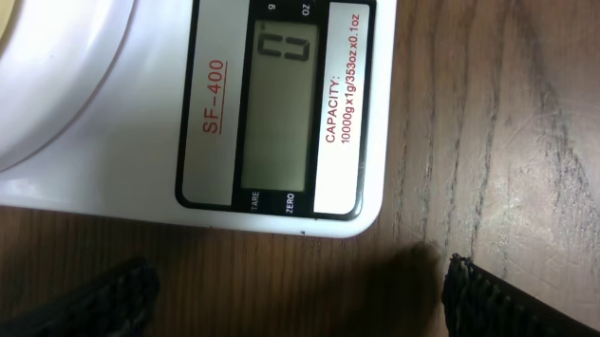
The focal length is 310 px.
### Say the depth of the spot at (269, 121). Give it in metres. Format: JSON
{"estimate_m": 0.094}

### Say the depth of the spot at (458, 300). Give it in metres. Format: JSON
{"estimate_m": 0.092}

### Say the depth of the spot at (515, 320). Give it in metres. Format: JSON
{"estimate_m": 0.068}

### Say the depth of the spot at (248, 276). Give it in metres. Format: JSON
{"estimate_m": 0.112}

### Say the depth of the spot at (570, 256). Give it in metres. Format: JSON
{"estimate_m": 0.099}

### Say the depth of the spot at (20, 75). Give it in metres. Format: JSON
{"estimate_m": 0.085}

